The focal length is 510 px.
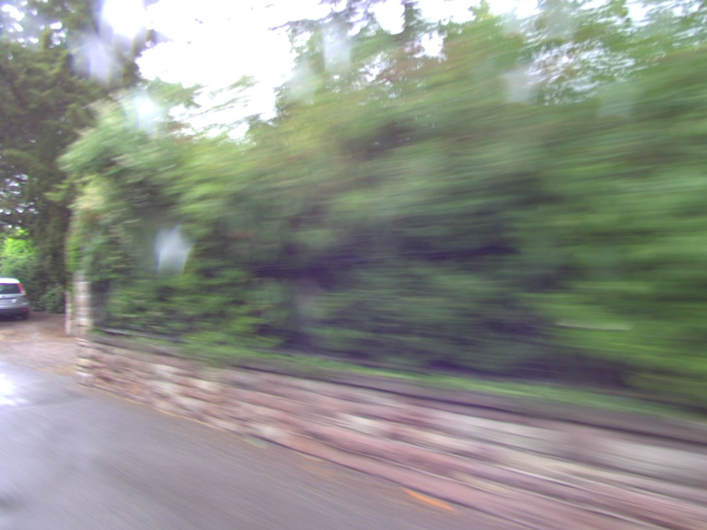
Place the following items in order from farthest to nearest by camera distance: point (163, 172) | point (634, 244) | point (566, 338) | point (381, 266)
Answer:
point (163, 172) > point (381, 266) > point (566, 338) > point (634, 244)

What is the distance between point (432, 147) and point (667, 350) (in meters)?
1.84

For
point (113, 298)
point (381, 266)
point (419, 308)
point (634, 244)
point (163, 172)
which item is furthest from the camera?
point (113, 298)

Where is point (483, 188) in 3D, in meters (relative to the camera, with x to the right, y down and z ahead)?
(0.78, -0.45, 3.06)

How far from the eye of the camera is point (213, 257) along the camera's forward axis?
18.0 feet

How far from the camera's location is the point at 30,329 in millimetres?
17032

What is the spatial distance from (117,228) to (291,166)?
3.33 metres

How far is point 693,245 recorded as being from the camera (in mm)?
2372

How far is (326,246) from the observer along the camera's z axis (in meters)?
3.79

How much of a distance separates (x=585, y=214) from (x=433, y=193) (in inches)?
36.5

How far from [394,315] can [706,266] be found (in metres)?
1.99

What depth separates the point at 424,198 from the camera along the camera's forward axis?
3.20 metres

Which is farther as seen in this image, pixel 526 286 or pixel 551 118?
pixel 526 286

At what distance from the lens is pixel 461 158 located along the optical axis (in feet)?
10.5

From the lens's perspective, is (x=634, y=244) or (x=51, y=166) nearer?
(x=634, y=244)

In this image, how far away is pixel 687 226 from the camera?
7.86ft

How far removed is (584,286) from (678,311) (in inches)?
18.1

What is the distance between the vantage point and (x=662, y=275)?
250 centimetres

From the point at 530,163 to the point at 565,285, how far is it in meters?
0.68

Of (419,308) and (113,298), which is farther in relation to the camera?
(113,298)

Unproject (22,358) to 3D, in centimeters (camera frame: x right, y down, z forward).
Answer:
(-738, 203, 1132)

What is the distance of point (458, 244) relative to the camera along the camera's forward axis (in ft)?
10.7

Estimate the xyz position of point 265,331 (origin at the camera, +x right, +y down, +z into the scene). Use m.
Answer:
(-0.88, 0.65, 5.06)
